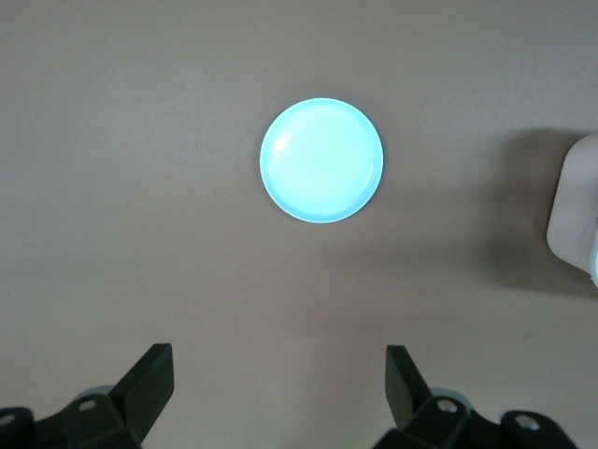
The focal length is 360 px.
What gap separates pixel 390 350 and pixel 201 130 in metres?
0.504

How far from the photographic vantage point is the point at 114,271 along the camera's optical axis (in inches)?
24.08

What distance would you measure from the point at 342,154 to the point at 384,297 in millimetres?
245

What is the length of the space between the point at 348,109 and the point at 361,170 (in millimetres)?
93

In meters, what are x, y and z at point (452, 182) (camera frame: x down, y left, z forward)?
(-0.071, -0.236, 0.564)

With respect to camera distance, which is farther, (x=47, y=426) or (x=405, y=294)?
(x=405, y=294)

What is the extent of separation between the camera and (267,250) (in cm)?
59.5

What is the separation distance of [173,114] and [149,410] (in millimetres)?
516

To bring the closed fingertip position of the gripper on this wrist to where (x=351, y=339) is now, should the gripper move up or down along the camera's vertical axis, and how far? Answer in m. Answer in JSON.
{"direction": "down", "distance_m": 0.126}

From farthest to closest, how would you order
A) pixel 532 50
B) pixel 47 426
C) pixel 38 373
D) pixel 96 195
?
pixel 38 373, pixel 96 195, pixel 532 50, pixel 47 426

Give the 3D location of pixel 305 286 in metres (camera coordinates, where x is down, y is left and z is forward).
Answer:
(0.097, -0.005, 0.604)

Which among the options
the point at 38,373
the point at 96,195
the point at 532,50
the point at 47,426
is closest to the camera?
the point at 47,426

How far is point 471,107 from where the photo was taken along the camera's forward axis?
0.542m

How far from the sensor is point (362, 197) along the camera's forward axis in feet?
1.849

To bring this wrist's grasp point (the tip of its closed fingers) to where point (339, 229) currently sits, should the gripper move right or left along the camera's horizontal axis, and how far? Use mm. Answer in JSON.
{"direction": "right", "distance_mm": 71}

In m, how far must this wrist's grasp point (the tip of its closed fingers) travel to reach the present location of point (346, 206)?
0.424

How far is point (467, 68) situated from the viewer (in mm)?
533

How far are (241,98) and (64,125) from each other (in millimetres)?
288

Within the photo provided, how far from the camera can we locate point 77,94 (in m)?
0.560

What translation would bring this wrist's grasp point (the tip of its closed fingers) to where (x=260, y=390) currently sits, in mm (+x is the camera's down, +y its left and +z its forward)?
(226, 64, 479)

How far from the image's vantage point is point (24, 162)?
58.3 centimetres

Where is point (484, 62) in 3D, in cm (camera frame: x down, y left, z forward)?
(-24.5, -26.9, 53.0)

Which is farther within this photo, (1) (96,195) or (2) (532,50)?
(1) (96,195)

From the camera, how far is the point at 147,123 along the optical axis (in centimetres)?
56.5

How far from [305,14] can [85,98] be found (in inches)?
14.25

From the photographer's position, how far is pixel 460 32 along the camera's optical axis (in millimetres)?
524

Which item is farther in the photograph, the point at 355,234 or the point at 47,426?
the point at 355,234
